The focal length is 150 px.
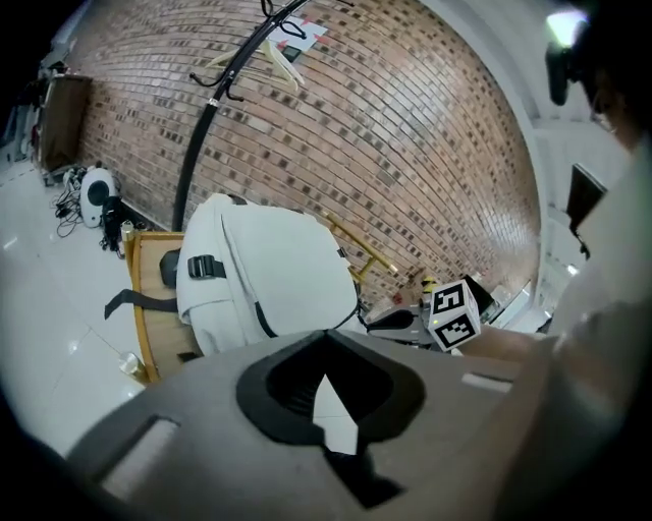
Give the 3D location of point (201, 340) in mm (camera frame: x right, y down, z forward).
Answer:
(-146, 98, 140)

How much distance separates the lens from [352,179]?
2.588ft

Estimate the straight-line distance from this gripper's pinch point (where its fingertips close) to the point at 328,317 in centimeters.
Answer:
18.4

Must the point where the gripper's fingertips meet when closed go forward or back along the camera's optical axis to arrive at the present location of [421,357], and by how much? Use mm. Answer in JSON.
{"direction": "back", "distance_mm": 53}

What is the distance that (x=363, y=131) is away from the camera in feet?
2.145

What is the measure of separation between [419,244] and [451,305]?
3.294 ft

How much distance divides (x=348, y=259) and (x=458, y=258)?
3.473ft

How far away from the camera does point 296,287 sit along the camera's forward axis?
10.43 inches

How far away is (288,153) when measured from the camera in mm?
695

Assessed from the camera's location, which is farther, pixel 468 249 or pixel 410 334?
pixel 468 249

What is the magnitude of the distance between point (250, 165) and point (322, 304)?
2.693 feet

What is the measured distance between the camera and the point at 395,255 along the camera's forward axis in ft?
3.533

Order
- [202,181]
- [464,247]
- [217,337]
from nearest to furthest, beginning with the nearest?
[217,337], [202,181], [464,247]

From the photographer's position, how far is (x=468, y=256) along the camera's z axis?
1142 millimetres

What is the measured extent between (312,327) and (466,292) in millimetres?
257

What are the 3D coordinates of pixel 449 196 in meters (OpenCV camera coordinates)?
(0.863, -0.420, 0.850)

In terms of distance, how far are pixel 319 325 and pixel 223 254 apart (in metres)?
0.195

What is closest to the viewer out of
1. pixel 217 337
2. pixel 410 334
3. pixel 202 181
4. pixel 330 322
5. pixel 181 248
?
pixel 217 337

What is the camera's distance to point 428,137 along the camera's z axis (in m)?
0.659

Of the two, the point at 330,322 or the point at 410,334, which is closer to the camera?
the point at 410,334

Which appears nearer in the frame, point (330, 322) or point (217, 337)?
point (217, 337)

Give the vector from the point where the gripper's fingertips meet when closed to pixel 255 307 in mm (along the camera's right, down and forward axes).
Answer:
(-105, 17, 89)

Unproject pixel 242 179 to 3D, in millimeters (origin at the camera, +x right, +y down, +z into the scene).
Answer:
(-452, -433, 740)

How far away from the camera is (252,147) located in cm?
65.7

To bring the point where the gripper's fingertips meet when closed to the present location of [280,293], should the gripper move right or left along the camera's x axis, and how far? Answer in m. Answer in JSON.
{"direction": "left", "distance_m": 0.078}

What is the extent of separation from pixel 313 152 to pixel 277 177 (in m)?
0.232

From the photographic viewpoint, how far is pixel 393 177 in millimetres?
787
